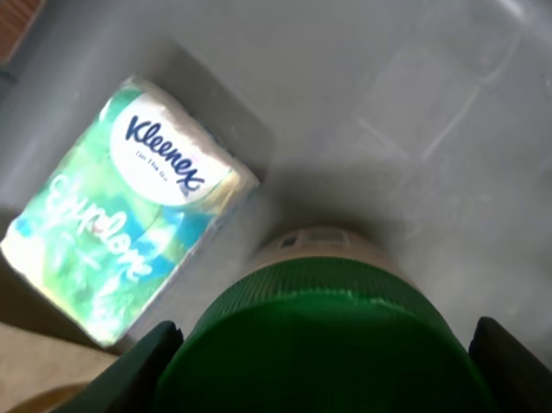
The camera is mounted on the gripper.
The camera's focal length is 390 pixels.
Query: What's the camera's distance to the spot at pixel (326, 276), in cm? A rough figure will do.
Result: Roughly 7 cm.
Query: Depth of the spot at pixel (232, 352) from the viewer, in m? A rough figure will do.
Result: Roughly 0.07 m.
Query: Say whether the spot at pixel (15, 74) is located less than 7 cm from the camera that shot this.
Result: Nope.
